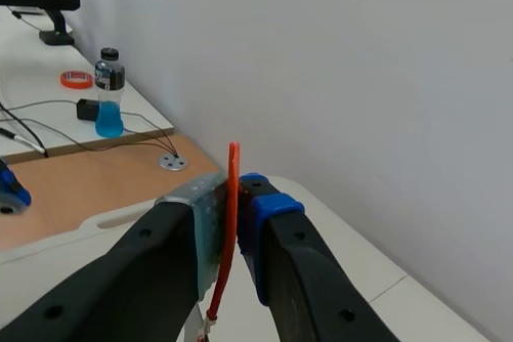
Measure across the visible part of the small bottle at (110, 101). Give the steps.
Real span ≈ 22.8 cm
Edges: (110, 48), (110, 137)
Apparent span = 137 - 48 = 89 px
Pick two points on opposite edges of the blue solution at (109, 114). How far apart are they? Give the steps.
Real span ≈ 9.3 cm
Edges: (109, 101), (109, 137)
Apparent span = 137 - 101 = 36 px
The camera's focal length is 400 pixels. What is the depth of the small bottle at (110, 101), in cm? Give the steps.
Distance = focal length · real span / apparent span = 400 · 22.8 / 89 = 102.5 cm
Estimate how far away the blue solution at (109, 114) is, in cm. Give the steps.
Distance = focal length · real span / apparent span = 400 · 9.3 / 36 = 103.3 cm
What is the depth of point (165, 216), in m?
0.095
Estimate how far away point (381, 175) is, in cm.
70.3
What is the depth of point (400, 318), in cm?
50.0
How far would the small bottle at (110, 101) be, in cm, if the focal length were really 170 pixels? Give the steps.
Distance = focal length · real span / apparent span = 170 · 22.8 / 89 = 43.6 cm
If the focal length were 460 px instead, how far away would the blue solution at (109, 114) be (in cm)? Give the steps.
Distance = focal length · real span / apparent span = 460 · 9.3 / 36 = 118.8 cm
